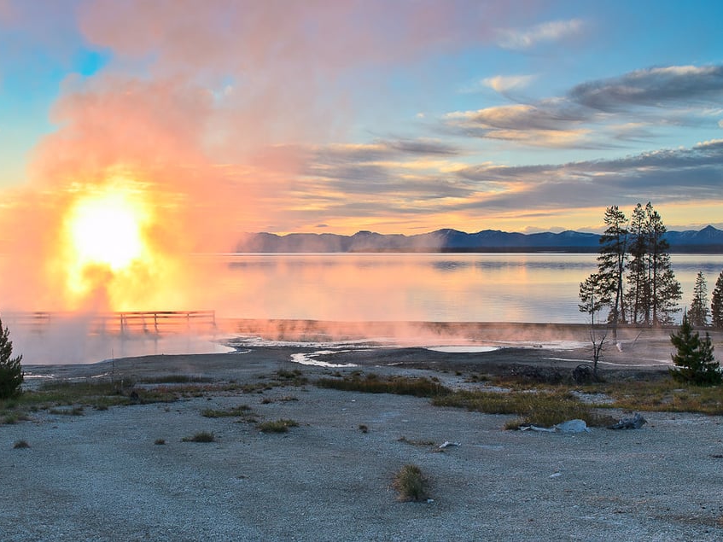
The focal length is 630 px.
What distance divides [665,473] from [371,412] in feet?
33.3

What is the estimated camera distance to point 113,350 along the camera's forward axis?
49335mm

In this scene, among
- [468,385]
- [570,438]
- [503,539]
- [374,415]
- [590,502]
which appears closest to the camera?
[503,539]

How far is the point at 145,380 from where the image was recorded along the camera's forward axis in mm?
29424

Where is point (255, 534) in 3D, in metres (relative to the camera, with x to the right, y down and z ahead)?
(-1.41, 3.52, 8.40)

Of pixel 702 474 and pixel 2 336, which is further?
pixel 2 336

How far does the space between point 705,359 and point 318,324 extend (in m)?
41.7

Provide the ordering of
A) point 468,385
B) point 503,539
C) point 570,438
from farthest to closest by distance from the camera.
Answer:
point 468,385, point 570,438, point 503,539

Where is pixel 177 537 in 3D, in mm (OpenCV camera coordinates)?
(-2417, 3509, 8261)

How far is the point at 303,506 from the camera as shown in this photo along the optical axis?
9652 millimetres

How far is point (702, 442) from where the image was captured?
14.1 metres

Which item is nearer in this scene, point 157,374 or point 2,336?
point 2,336

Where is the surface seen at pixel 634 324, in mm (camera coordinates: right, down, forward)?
(26386, 5215, 61777)

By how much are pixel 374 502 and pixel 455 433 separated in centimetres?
656

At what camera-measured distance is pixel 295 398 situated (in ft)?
75.4

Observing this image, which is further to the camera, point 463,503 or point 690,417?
point 690,417

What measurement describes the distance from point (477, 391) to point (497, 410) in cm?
637

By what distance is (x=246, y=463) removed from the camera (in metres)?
12.5

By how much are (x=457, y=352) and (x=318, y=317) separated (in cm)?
3818

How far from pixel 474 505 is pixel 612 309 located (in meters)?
71.1

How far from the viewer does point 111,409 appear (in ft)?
65.9

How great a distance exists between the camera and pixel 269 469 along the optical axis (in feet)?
39.6

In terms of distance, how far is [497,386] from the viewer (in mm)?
28316
